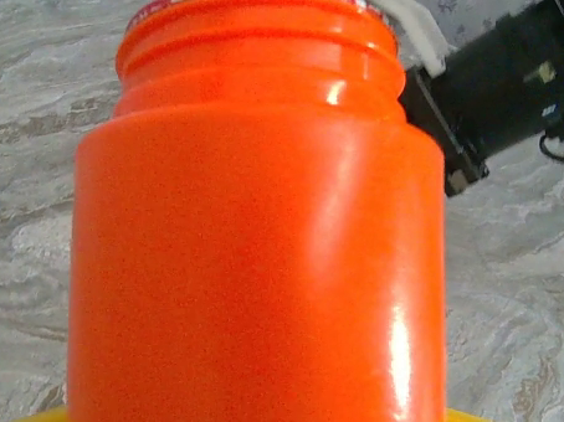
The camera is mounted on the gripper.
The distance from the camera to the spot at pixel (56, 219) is 33.3 cm.
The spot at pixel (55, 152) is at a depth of 37.9 cm.
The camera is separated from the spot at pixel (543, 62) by 21.9 cm.
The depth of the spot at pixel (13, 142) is 37.9 cm.
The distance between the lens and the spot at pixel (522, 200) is 43.8 cm.
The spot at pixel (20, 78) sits 43.9 cm from the camera.
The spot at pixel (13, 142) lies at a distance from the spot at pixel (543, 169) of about 47.0 cm.
